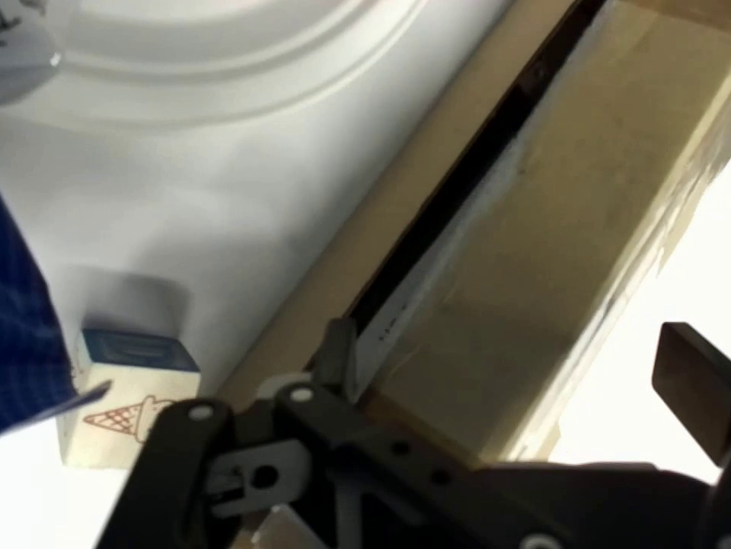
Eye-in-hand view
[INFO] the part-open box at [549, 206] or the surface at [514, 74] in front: part-open box at [549, 206]
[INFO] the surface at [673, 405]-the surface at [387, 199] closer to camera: surface at [673, 405]
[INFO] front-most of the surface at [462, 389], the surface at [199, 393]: surface at [462, 389]
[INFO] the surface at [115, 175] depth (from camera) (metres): 0.171
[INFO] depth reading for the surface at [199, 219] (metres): 0.187
